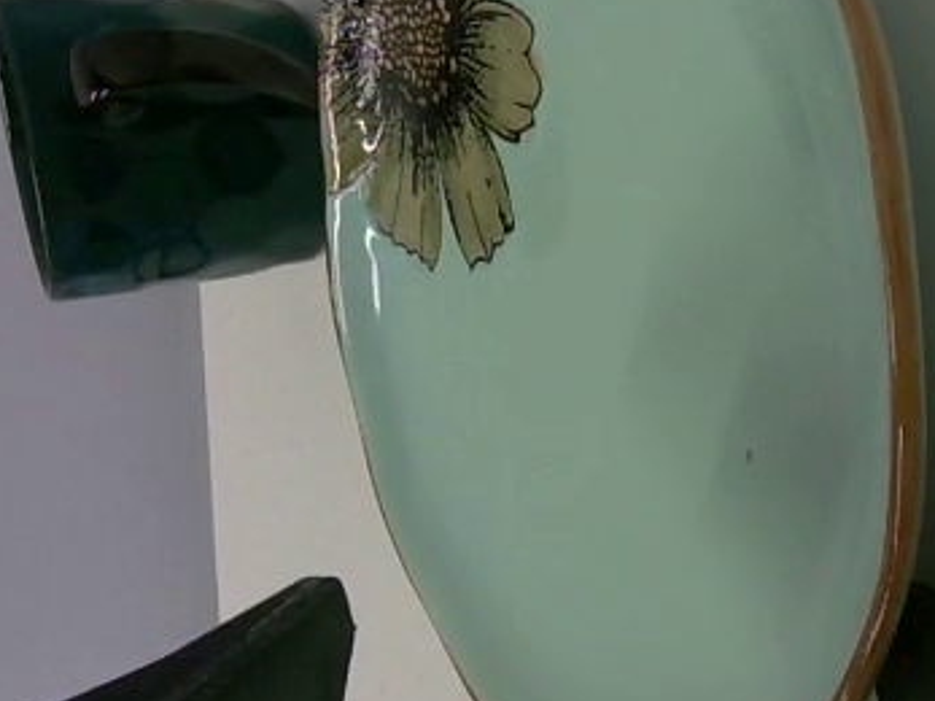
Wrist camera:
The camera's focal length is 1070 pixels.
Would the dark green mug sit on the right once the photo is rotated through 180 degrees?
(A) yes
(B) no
A
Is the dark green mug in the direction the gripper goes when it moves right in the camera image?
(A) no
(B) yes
A
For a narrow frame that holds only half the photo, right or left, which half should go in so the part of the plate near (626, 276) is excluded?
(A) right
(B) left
B
